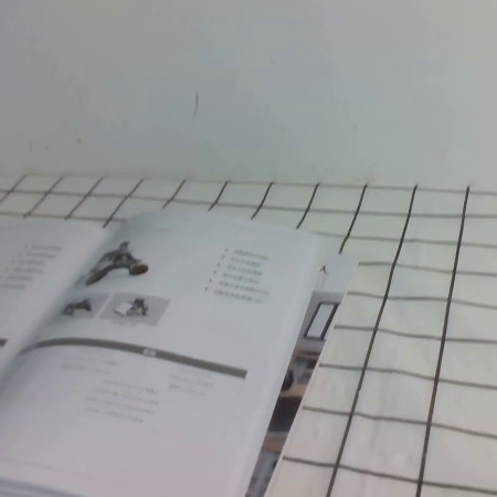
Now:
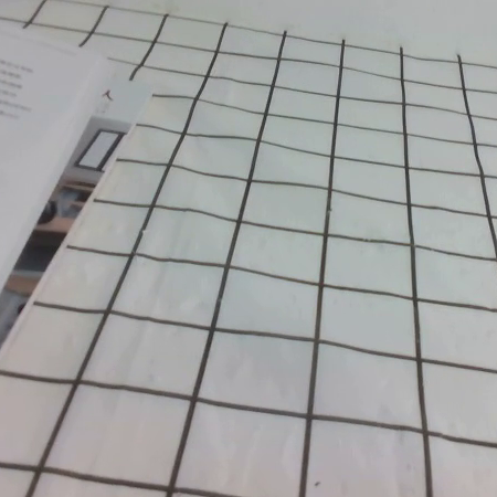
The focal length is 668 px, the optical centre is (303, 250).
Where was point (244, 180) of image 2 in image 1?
[439, 339]
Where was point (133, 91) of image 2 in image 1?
[343, 262]
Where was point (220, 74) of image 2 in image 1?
[413, 237]
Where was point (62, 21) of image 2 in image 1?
[285, 203]
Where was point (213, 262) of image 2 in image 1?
[417, 419]
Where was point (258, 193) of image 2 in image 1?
[452, 351]
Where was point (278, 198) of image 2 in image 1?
[470, 355]
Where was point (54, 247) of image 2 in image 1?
[294, 411]
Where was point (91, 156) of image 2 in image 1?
[315, 327]
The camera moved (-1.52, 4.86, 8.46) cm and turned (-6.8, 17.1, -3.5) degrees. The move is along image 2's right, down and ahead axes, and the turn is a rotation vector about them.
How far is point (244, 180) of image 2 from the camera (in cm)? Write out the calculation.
In image 1: (439, 339)
Lens distortion: small
With the camera's turn undone = (439, 339) rotated by (6.8, -17.1, 3.5) degrees = (234, 260)
Shift in y = 260 - 180 = 80 px
Pixels from centre = 260 - 250 = 10 px
Depth = (focal length * move down - pixels from centre * move ahead) / shift = (668 * 4.86 - 10 * 8.46) / 80 = (3246.48 - 84.6) / 80 = 3161.88 / 80 = 39.5 cm
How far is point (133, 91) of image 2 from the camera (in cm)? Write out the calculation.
In image 1: (343, 262)
Lens distortion: small
With the camera's turn undone = (343, 262) rotated by (6.8, -17.1, 3.5) degrees = (142, 177)
Shift in y = 177 - 91 = 86 px
Pixels from centre = 177 - 250 = -73 px
Depth = (focal length * move down - pixels from centre * move ahead) / shift = (668 * 4.86 - (-73) * 8.46) / 86 = (3246.48 - (-617.58)) / 86 = 3864.06 / 86 = 44.9 cm
